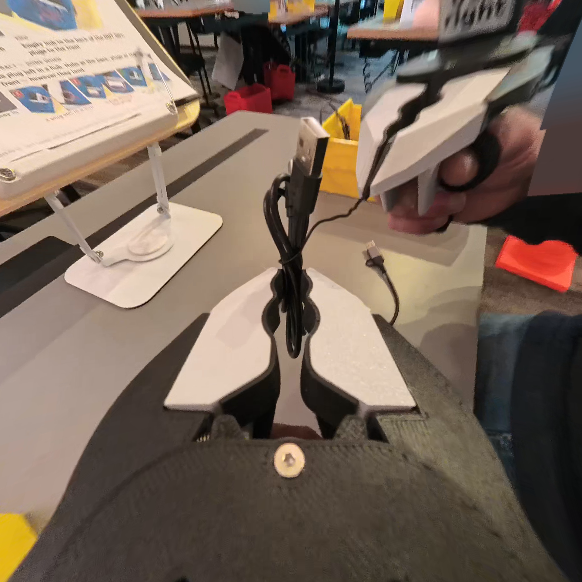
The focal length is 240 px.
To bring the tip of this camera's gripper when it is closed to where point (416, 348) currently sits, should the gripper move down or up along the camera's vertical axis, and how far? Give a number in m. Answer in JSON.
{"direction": "down", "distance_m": 0.077}

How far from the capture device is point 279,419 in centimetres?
24.6

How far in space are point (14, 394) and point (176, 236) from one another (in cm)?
28.2

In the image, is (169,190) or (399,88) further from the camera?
(169,190)

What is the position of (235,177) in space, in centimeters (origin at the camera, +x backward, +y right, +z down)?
(-55.1, -12.5, -25.7)

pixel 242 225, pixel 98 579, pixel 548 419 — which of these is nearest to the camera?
pixel 98 579

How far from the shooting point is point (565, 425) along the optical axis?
0.703 ft

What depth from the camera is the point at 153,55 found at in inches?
12.80

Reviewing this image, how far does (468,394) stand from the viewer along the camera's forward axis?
9.88 inches

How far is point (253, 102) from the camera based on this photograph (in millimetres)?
2390

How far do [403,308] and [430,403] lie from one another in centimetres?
27.8

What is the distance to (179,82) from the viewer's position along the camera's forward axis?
0.333 m

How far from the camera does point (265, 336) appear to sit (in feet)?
0.274

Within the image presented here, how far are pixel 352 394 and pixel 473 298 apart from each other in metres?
0.342

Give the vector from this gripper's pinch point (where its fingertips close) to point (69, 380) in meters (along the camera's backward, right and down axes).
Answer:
(-0.138, -0.254, 0.113)

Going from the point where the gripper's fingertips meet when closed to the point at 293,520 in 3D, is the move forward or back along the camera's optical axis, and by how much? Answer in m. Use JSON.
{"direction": "back", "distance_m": 0.101}

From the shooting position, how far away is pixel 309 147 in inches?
3.43

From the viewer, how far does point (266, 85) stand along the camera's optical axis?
2997 millimetres

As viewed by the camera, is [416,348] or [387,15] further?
[387,15]

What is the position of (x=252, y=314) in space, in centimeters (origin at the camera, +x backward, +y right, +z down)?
(-9.3, -1.5, 0.9)

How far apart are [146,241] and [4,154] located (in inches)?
7.77

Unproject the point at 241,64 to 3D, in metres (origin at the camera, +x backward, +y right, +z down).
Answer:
(-2.895, -0.591, -2.690)

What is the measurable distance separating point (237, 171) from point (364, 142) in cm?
51.5

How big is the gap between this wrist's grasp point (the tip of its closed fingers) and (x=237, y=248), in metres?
0.282

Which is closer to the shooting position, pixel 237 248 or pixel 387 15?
pixel 237 248

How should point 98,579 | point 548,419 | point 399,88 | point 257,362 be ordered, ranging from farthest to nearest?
point 548,419, point 399,88, point 257,362, point 98,579

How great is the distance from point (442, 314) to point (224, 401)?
32.4cm
